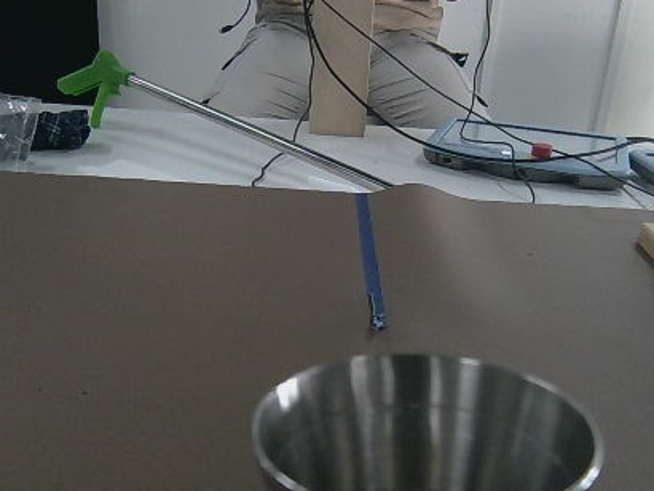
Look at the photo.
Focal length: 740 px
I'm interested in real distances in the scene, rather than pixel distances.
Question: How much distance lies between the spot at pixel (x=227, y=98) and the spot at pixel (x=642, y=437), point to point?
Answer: about 125.1 centimeters

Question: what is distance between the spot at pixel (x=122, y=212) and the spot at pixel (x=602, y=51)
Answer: about 232.9 centimeters

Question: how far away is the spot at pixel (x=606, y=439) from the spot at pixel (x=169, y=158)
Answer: about 83.1 centimeters

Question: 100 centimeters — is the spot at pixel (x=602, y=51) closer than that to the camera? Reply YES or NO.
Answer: NO

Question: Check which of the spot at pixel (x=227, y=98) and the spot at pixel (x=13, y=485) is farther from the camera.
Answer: the spot at pixel (x=227, y=98)

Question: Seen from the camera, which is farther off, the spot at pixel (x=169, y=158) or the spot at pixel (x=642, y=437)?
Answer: the spot at pixel (x=169, y=158)

